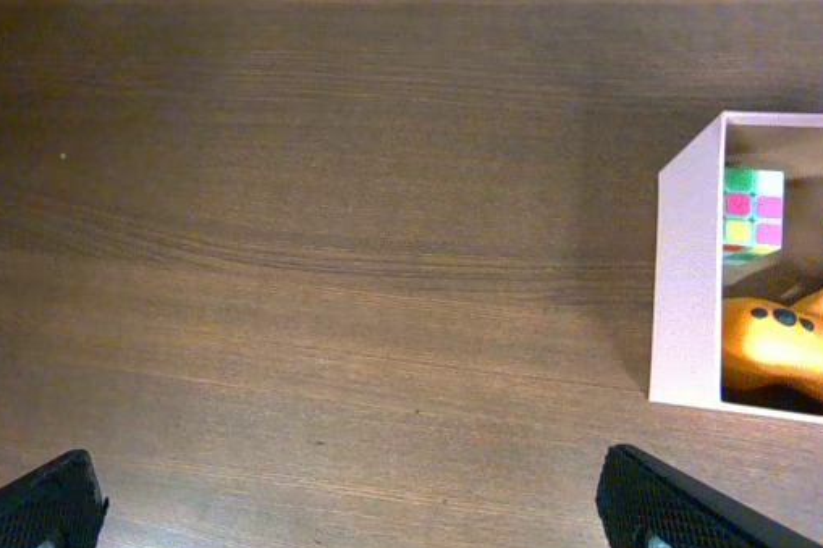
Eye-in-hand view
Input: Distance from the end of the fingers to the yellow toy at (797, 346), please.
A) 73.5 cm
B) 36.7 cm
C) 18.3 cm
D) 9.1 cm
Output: B) 36.7 cm
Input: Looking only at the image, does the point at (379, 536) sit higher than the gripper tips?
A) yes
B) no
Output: B) no
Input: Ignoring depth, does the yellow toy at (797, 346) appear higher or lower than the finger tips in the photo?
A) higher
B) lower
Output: A) higher
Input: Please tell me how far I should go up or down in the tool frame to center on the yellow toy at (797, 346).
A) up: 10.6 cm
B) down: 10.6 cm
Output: B) down: 10.6 cm
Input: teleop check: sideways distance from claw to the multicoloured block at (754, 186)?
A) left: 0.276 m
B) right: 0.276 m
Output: B) right: 0.276 m
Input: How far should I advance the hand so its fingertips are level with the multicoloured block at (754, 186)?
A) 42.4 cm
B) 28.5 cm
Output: B) 28.5 cm
